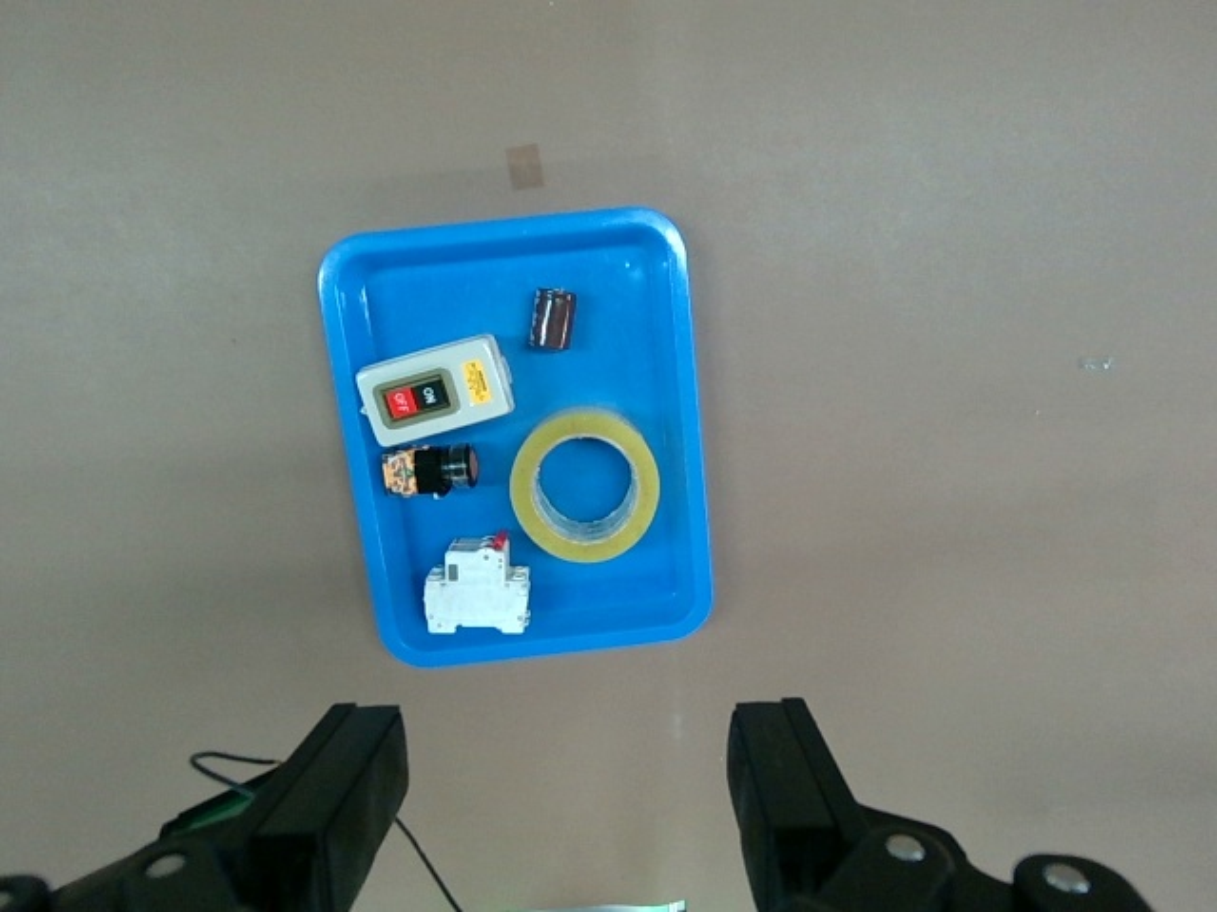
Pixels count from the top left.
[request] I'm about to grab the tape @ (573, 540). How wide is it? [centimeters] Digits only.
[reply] 10.8
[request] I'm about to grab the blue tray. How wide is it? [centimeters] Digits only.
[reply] 26.1
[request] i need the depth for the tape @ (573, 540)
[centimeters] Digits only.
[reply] 55.2
